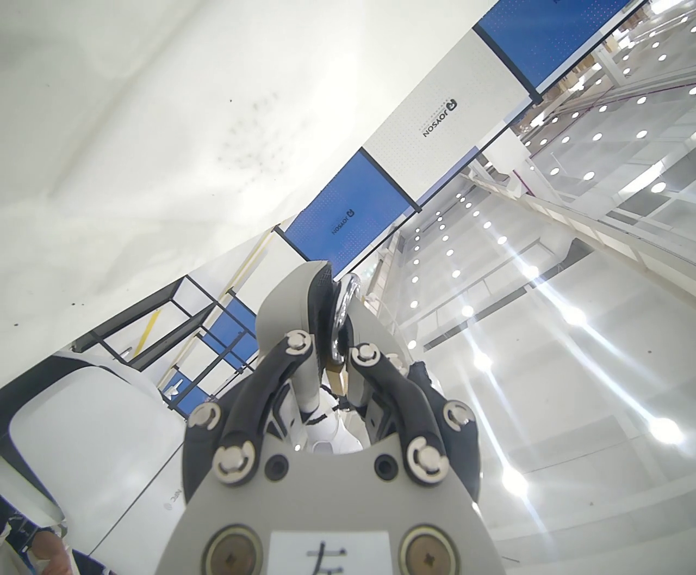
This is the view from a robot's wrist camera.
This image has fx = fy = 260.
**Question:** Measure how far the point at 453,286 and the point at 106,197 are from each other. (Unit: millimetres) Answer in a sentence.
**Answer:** The distance from the point at 453,286 to the point at 106,197 is 10574 millimetres.

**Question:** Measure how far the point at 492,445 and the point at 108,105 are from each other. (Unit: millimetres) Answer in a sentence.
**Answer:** The distance from the point at 492,445 to the point at 108,105 is 9354 millimetres.

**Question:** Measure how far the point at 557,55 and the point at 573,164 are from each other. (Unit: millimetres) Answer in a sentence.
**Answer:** The distance from the point at 557,55 to the point at 573,164 is 8495 millimetres.

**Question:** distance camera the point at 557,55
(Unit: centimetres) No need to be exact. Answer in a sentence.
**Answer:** From where the picture was taken, the point at 557,55 is about 195 centimetres away.

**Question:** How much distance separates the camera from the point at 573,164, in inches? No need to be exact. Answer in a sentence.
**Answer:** The camera is separated from the point at 573,164 by 310 inches.

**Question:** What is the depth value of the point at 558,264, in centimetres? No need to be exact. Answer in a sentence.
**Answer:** The point at 558,264 is at a depth of 788 centimetres.

